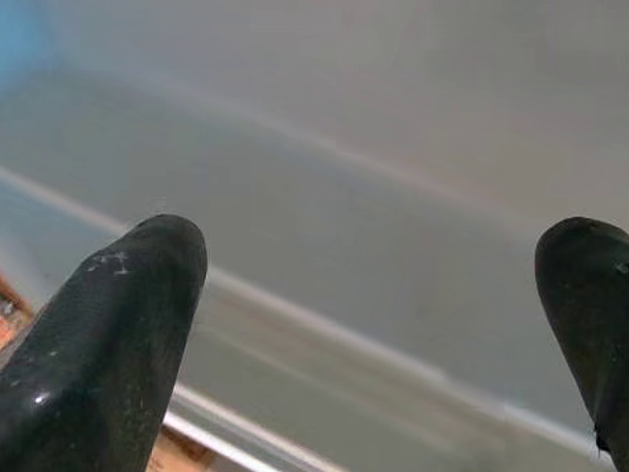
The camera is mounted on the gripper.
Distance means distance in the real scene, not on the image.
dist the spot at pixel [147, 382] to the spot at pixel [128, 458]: 0.009 m
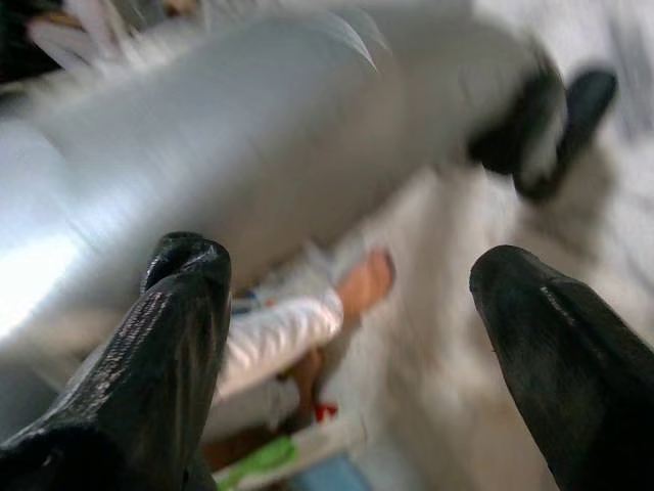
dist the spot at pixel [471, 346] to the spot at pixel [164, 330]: 0.740 m
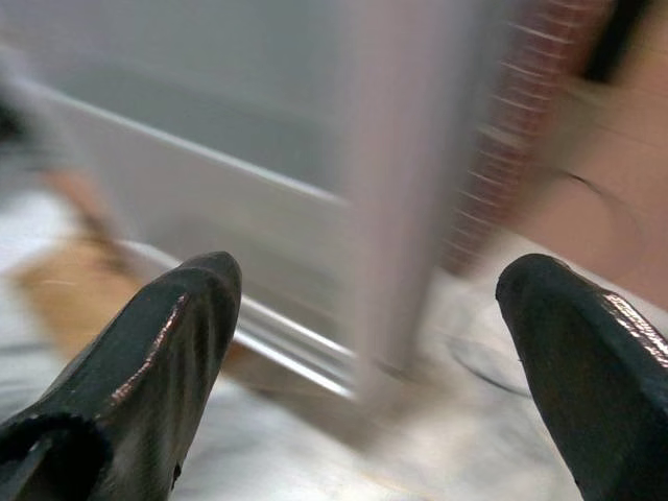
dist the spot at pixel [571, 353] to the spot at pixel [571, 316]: 0.006 m
